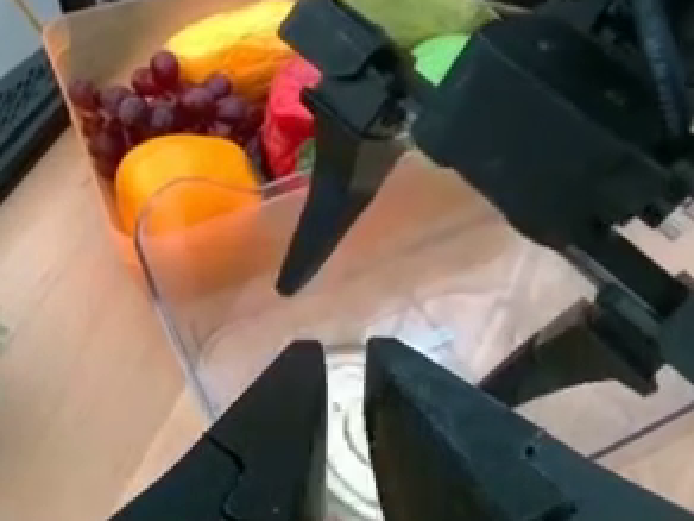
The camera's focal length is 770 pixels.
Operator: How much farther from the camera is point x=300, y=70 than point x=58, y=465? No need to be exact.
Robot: 74 mm
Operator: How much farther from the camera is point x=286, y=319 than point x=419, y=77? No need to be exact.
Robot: 141 mm
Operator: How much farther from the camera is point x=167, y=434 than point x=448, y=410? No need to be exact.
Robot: 279 mm
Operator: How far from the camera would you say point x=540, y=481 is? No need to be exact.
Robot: 67 mm
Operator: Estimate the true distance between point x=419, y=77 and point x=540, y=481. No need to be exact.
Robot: 210 mm
